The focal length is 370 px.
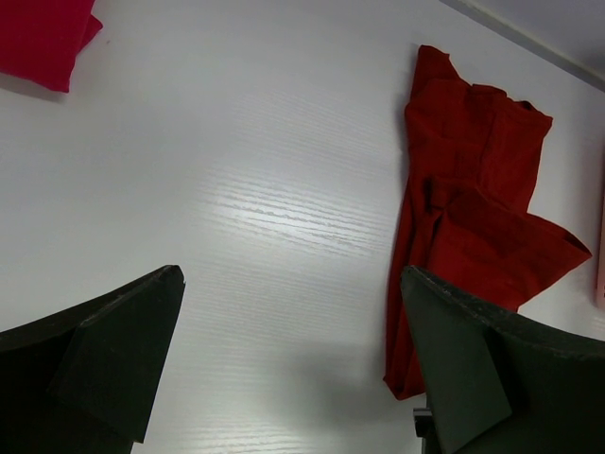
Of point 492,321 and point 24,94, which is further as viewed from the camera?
point 24,94

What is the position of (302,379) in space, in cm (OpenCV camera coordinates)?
(-0.2, 12.9, 32.2)

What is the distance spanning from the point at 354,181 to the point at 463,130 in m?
0.136

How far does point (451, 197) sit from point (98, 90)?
12.55 inches

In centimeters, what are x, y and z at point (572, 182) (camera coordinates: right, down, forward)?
(36.2, -6.8, 49.6)

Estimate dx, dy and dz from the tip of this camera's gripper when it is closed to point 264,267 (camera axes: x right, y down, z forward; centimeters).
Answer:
(-2.9, 1.4, 17.0)

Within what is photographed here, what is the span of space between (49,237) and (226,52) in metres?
0.209

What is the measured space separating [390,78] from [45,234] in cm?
34.9

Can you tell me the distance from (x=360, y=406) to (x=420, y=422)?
10.0cm

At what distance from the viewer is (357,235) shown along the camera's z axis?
1.177 feet

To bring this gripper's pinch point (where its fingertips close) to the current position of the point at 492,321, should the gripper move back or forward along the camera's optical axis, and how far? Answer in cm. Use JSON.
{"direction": "back", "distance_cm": 6.3}

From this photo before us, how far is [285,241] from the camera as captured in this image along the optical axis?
12.96 inches

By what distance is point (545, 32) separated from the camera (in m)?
0.504

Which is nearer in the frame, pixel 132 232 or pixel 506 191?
pixel 132 232

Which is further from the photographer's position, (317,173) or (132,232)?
(317,173)

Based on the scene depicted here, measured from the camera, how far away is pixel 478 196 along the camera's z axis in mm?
342

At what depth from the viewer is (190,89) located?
311mm

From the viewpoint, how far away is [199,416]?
0.940 feet

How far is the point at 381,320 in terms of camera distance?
35.9 cm

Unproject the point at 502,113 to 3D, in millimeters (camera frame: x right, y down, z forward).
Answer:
(217, -130, 403)

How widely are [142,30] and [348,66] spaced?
0.193 metres

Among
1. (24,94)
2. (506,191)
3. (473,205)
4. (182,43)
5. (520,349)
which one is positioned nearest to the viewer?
(520,349)

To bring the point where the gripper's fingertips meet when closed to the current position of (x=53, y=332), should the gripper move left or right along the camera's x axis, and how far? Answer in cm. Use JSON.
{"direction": "left", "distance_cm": 4.9}

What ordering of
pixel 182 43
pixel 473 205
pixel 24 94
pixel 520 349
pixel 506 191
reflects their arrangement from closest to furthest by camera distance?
1. pixel 520 349
2. pixel 24 94
3. pixel 182 43
4. pixel 473 205
5. pixel 506 191

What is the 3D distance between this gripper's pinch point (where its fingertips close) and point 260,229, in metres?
0.177

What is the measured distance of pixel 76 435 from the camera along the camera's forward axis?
0.268ft

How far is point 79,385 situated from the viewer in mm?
82
